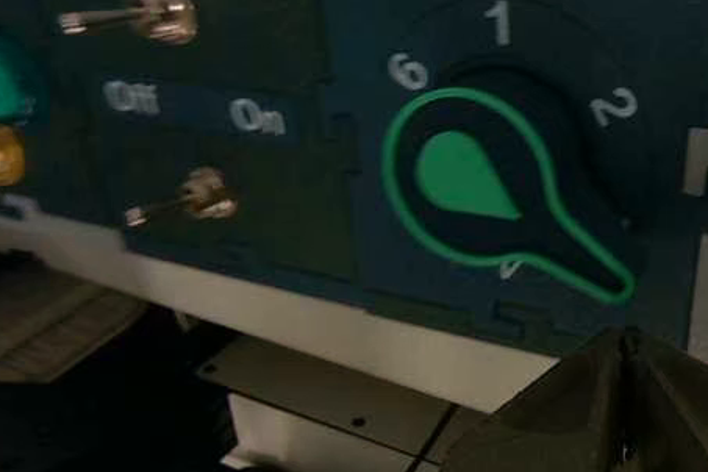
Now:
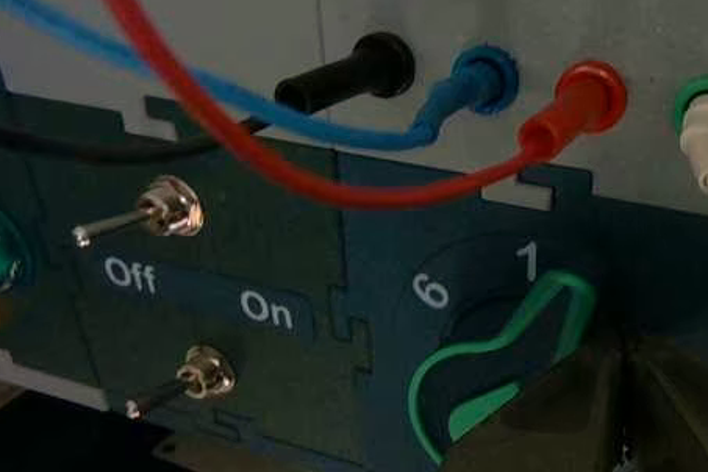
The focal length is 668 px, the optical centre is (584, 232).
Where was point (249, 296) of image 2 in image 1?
[242, 104]
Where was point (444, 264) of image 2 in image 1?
[420, 39]
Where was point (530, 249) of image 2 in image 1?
[500, 8]
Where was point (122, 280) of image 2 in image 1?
[126, 105]
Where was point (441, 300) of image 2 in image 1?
[419, 81]
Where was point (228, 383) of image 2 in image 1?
[231, 206]
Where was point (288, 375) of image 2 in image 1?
[283, 189]
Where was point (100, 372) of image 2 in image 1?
[115, 211]
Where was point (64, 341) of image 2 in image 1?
[80, 181]
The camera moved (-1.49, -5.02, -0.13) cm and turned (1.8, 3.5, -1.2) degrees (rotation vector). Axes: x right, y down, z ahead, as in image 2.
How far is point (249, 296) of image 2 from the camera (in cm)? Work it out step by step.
Match in image 1: (242, 104)
Lens distortion: small
With the camera's turn undone = (242, 104) rotated by (-1.8, -3.5, 1.2) degrees = (194, 114)
Disparity in y = 114 - 296 = -182 px
Pixels from centre = 114 - 232 = -118 px
Depth = (focal length · move down - pixels from centre · move ahead) / disparity = (668 · (-5.02) - (-118) · (-0.13)) / (-182) = (-3353.36 - 15.34) / (-182) = -3368.7 / (-182) = 18.5 cm
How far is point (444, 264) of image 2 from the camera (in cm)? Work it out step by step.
Match in image 1: (420, 39)
Lens distortion: small
With the camera's turn undone = (420, 39) rotated by (-1.8, -3.5, 1.2) degrees = (382, 55)
Disparity in y = 55 - 264 = -209 px
Pixels from centre = 55 - 232 = -177 px
Depth = (focal length · move down - pixels from centre · move ahead) / disparity = (668 · (-5.02) - (-177) · (-0.13)) / (-209) = (-3353.36 - 23.01) / (-209) = -3376.37 / (-209) = 16.2 cm
